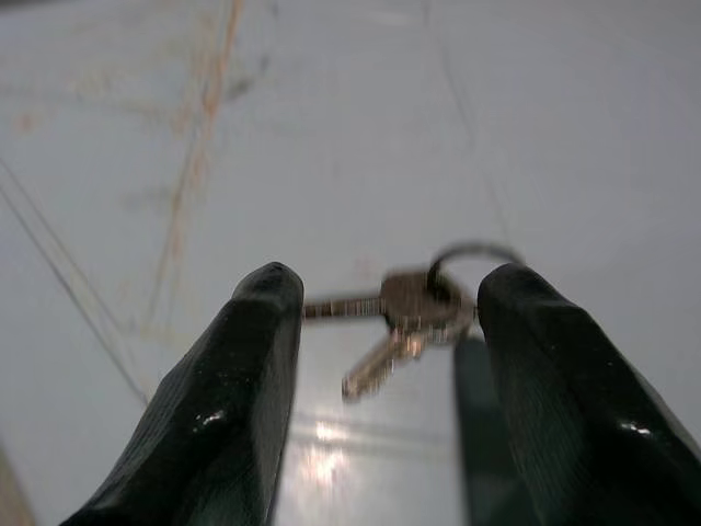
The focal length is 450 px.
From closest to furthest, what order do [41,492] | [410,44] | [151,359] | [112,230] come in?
1. [41,492]
2. [151,359]
3. [112,230]
4. [410,44]

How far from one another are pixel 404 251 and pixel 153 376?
0.266 ft

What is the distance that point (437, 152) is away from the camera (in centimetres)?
18.1

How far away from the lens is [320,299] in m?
0.129

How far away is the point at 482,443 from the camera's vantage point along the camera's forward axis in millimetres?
108

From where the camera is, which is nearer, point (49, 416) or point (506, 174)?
point (49, 416)

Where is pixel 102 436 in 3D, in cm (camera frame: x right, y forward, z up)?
(-5.6, 10.1, -4.3)

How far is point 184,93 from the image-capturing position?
0.191m

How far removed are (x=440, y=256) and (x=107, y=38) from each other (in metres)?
0.190

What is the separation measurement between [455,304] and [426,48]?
164 mm

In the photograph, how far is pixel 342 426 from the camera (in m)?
0.107

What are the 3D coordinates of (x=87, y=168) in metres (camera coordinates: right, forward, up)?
(-0.092, 0.157, 0.029)

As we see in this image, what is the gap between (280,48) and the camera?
0.222m

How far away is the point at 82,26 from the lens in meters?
0.217

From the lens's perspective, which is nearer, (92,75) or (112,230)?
(112,230)

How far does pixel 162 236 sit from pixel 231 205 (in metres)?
0.024

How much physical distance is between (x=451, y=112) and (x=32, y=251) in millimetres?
169

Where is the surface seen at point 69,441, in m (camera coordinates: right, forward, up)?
(-0.063, 0.100, -0.043)

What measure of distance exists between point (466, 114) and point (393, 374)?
0.437 ft

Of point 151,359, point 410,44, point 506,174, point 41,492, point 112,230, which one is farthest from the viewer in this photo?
point 410,44

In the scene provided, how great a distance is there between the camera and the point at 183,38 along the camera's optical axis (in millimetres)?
219

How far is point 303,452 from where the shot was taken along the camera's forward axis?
10.3 centimetres

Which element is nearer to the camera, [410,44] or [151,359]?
[151,359]
